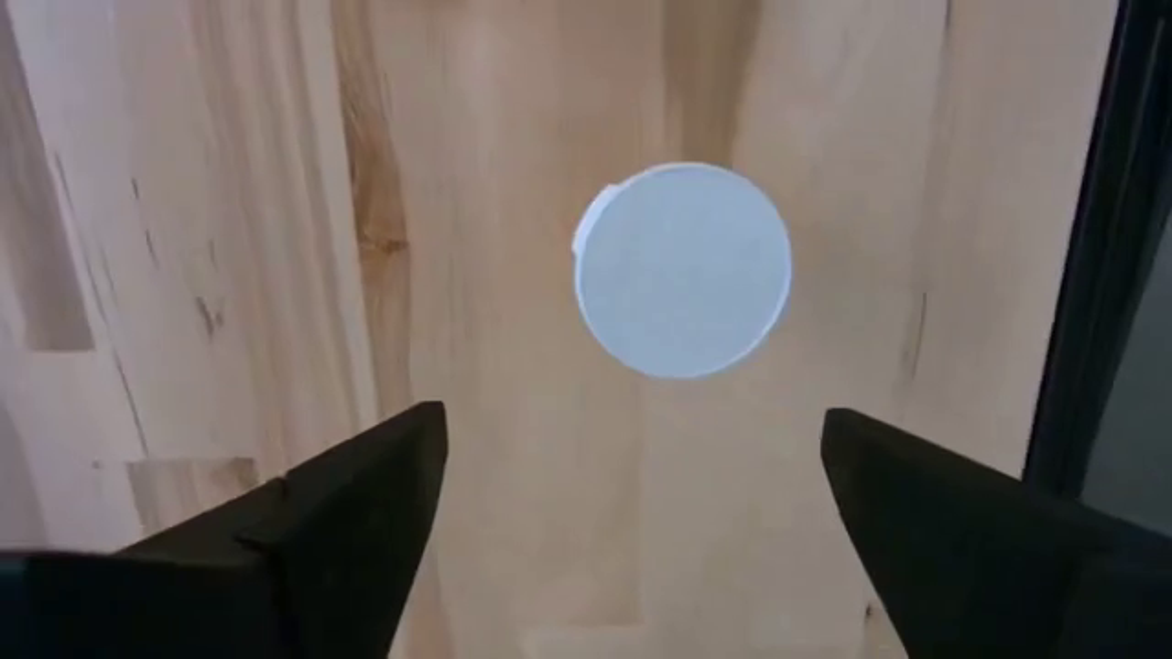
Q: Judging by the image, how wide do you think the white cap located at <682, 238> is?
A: Something like 4.4 cm.
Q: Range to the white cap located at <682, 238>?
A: The camera is 12.0 cm from the white cap located at <682, 238>.
